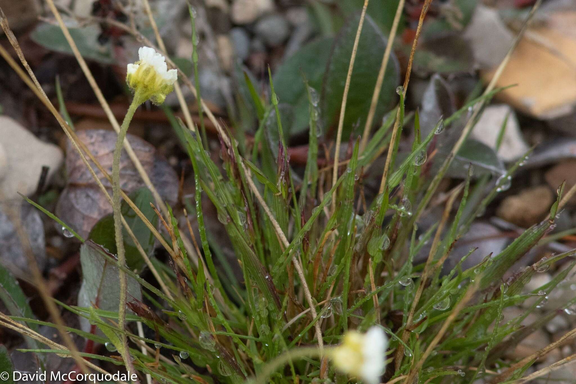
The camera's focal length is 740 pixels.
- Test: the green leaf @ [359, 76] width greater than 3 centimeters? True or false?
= False
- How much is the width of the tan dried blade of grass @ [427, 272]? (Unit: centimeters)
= 0.1
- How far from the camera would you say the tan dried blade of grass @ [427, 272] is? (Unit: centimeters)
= 10.3
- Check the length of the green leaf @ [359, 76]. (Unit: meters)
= 0.023
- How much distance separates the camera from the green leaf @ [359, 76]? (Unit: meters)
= 0.138
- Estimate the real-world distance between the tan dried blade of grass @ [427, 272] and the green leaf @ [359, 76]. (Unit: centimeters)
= 4.9
